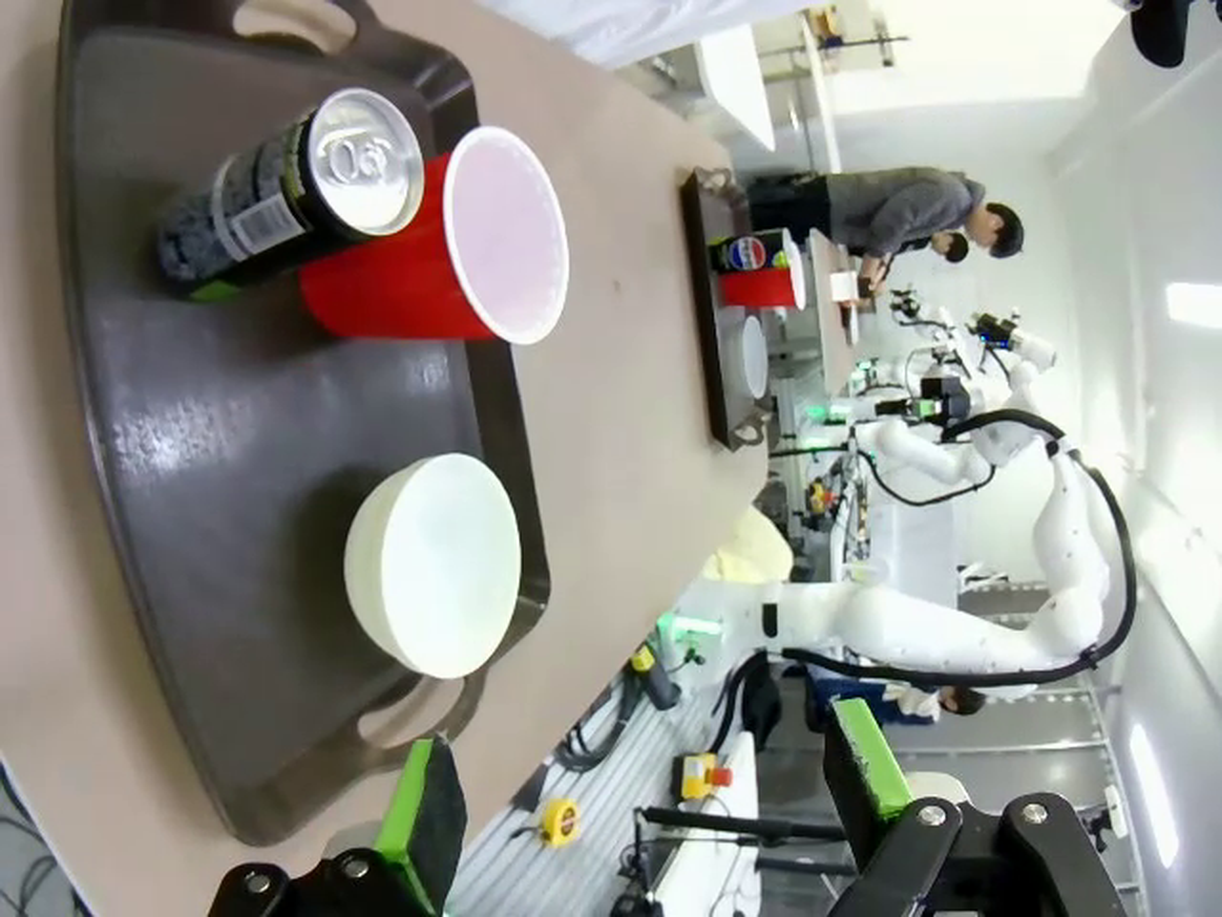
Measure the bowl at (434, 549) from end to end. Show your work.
Actual size ≈ 11.1 cm
Edge pixels: (432, 457), (432, 675)
Size in the image = 675 − 457 = 218 px
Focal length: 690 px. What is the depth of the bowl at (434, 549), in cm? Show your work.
Distance = focal length × actual size / size in the image = 690 × 11.1 / 218 = 35.1 cm
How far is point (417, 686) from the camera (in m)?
0.408
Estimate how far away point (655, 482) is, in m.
0.749
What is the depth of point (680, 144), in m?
0.887
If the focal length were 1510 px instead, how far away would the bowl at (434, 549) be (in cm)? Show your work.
Distance = focal length × actual size / size in the image = 1510 × 11.1 / 218 = 76.9 cm
